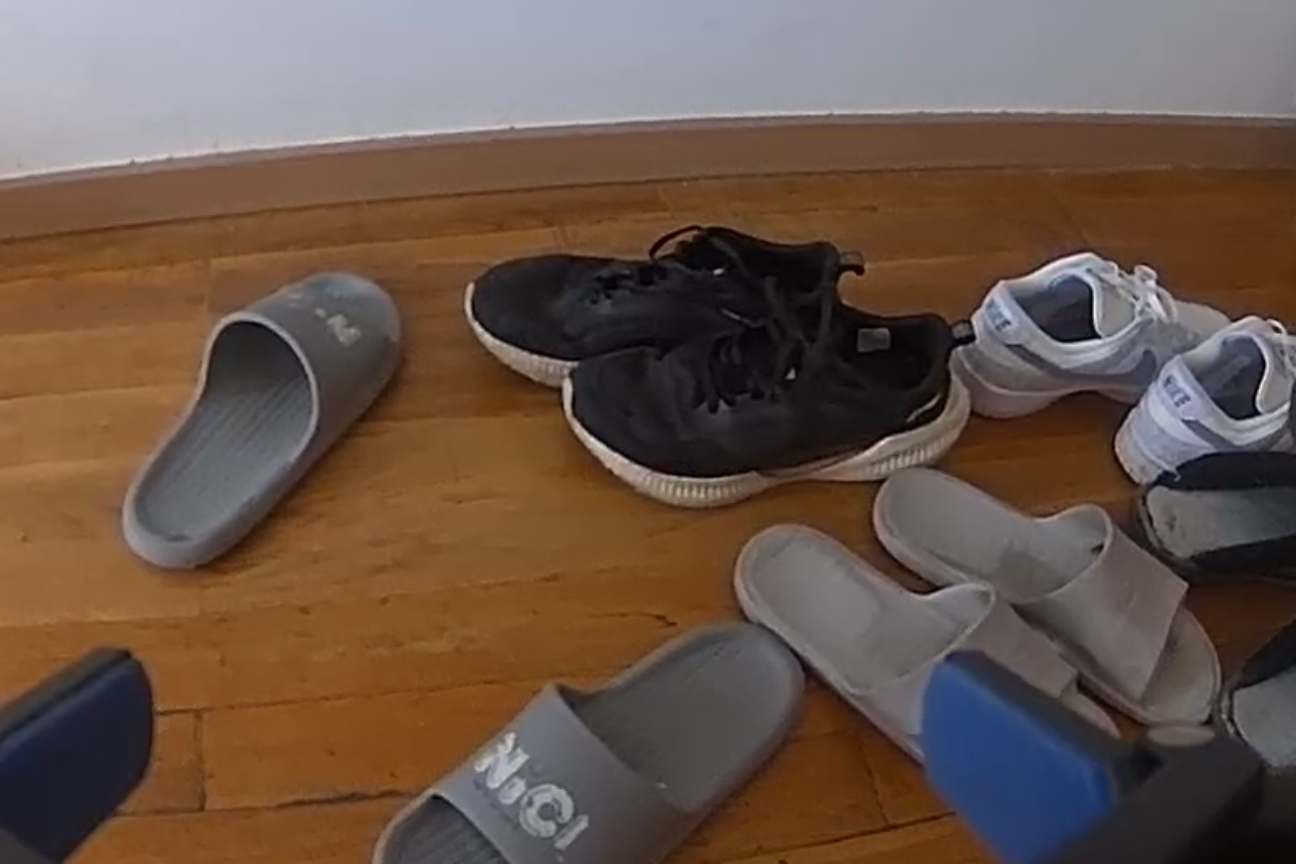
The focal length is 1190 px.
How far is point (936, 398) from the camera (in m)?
0.72
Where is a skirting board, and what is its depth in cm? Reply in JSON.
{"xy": [707, 148], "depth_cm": 93.1}
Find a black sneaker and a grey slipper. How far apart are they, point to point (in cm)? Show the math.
Black sneaker: at (546, 316), depth ≈ 79.9 cm
Grey slipper: at (295, 368), depth ≈ 75.4 cm
Gap in the image plane ≈ 16.6 cm
Depth gap = 79.9 - 75.4 = 4.5 cm
Straight-line distance = √(gap in the image plane² + depth gap²) = √(16.6² + 4.5²) = 17.2 cm
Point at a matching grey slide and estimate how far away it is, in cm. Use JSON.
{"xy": [1068, 571], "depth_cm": 67.7}
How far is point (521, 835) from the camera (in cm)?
55.4
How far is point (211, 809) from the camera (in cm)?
57.8
